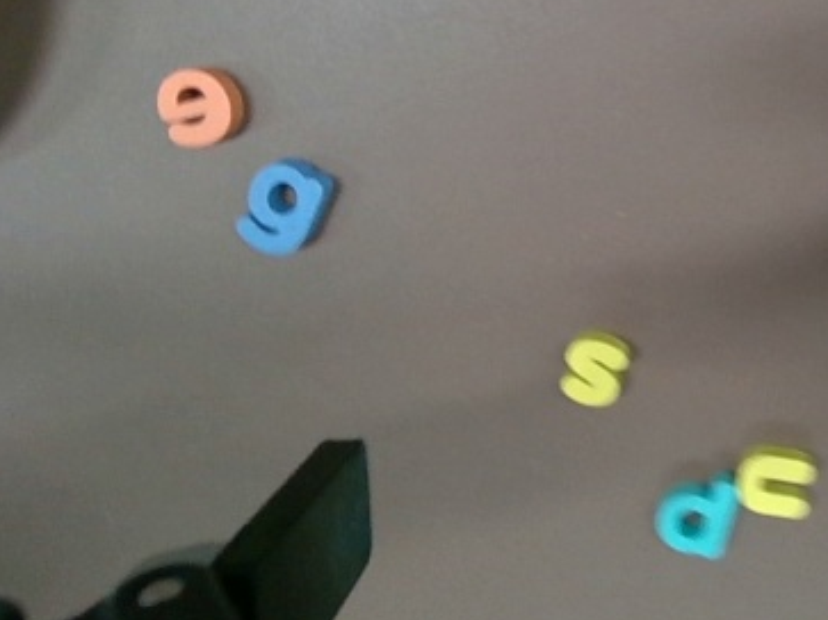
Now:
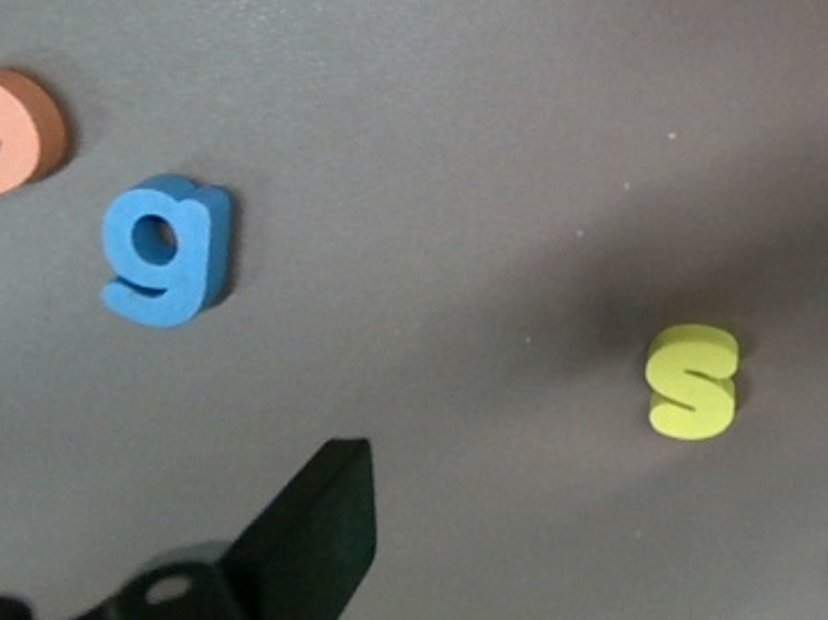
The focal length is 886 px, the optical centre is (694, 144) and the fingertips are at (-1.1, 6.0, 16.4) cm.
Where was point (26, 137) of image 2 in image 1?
[222, 116]
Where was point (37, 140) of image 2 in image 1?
[229, 119]
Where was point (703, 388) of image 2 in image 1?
[601, 374]
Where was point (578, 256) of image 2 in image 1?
[542, 272]
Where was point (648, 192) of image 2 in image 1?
[597, 244]
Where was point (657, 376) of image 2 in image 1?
[573, 359]
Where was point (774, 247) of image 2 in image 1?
[667, 296]
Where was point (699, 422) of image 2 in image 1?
[593, 395]
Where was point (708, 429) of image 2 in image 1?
[598, 401]
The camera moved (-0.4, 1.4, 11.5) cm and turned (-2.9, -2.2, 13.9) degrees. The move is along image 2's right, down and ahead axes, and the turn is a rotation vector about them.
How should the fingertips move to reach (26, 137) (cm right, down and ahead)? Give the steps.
In image 1: (222, 116)
Lens distortion: small
Without the rotation = (222, 116) rotated by (2.9, 2.2, -13.9) degrees = (266, 180)
Shift in x = 266 - 26 = 240 px
Pixels from centre = 266 - 694 = -428 px
Depth = (focal length · move right - pixels from centre · move ahead) / shift = (886 · (-0.4) - (-428) · 11.5) / 240 = (-354.4 - (-4922)) / 240 = 4567.6 / 240 = 19.0 cm
Right of the camera ≈ -14.5 cm
Down from the camera ≈ -0.2 cm
Offset = (right, down, depth) - fingertips = (-14.5, -0.2, 19.0) - (-1.1, 6.0, 16.4) = (-13.4, -6.2, 2.6) cm
Is that point where the fingertips would close? no
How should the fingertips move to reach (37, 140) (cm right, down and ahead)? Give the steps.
In image 1: (229, 119)
Lens distortion: small
Without the rotation = (229, 119) rotated by (2.9, 2.2, -13.9) degrees = (274, 182)
Shift in x = 274 - 37 = 237 px
Pixels from centre = 274 - 694 = -420 px
Depth = (focal length · move right - pixels from centre · move ahead) / shift = (886 · (-0.4) - (-420) · 11.5) / 237 = (-354.4 - (-4830)) / 237 = 4475.6 / 237 = 18.9 cm
Right of the camera ≈ -14.2 cm
Down from the camera ≈ -0.1 cm
Offset = (right, down, depth) - fingertips = (-14.2, -0.1, 18.9) - (-1.1, 6.0, 16.4) = (-13.1, -6.1, 2.5) cm
Is that point where the fingertips would close? no
